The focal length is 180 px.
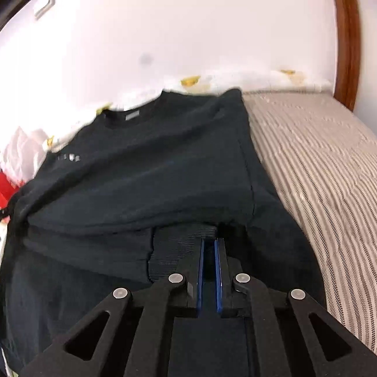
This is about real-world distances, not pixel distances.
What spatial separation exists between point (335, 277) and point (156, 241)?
0.162m

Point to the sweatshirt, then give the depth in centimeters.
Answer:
[154,174], 19.9 centimeters

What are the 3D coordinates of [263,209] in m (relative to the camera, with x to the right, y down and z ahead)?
(0.065, 0.019, 0.145)

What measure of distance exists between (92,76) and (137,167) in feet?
1.278

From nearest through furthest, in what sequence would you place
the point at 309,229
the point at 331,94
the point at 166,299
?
the point at 166,299 < the point at 309,229 < the point at 331,94

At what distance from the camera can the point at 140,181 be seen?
197mm

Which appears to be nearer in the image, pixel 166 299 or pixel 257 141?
pixel 166 299

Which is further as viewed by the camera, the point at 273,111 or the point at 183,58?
the point at 183,58

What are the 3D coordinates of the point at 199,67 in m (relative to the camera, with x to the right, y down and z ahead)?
(0.018, -0.302, 0.373)

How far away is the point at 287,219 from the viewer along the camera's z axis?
0.133m

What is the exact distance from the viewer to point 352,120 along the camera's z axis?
0.736 ft

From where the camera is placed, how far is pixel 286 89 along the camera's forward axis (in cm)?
33.0

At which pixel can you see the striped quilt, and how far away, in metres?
(351, 203), 0.132 metres

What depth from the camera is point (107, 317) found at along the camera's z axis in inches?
2.10

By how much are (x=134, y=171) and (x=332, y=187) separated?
0.793 feet

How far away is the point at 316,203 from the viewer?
5.78 inches

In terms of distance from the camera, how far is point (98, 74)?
0.380 meters

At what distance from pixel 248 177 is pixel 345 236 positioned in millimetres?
117

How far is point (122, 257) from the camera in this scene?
0.151 metres
